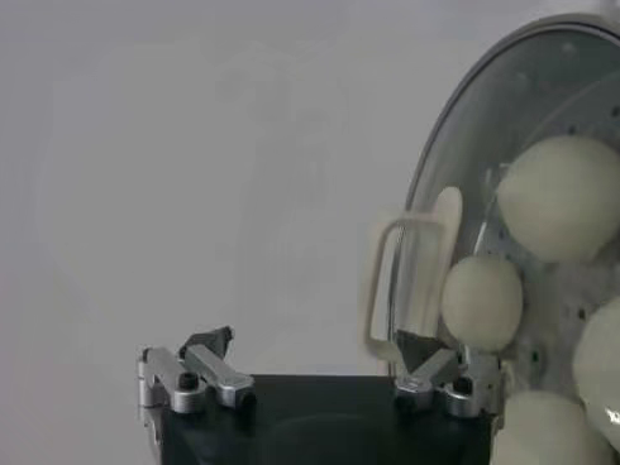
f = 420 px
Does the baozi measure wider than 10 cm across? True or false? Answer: false
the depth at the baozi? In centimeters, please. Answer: The depth is 22 cm.
